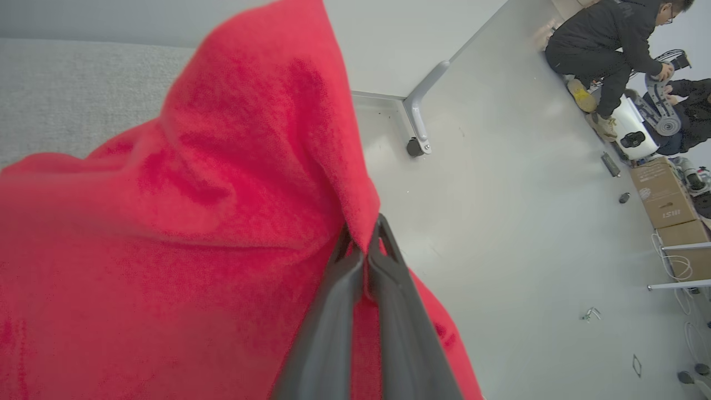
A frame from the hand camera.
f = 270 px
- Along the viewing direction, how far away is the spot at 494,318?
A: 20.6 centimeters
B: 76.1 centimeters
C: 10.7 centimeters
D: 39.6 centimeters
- B
